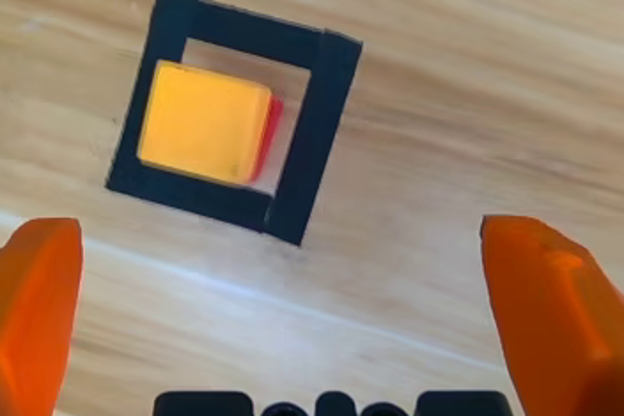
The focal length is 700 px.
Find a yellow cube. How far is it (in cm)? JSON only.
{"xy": [206, 117], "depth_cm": 25.9}
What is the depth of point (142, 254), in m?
0.35
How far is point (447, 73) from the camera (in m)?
0.33
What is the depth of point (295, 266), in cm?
34.0
